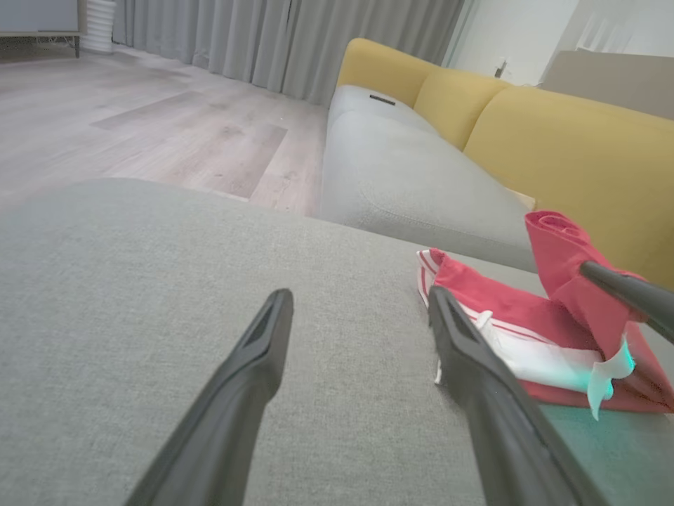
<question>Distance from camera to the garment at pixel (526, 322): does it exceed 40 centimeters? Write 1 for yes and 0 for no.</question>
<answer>0</answer>
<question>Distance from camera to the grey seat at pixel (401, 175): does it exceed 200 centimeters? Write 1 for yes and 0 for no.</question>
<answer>0</answer>
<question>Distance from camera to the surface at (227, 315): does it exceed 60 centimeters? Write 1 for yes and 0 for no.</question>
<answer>0</answer>
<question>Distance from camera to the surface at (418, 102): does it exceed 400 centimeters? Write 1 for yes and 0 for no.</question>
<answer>0</answer>
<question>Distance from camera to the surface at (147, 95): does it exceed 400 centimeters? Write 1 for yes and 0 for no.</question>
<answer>0</answer>
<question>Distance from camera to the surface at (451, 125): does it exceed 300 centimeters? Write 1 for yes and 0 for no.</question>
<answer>0</answer>
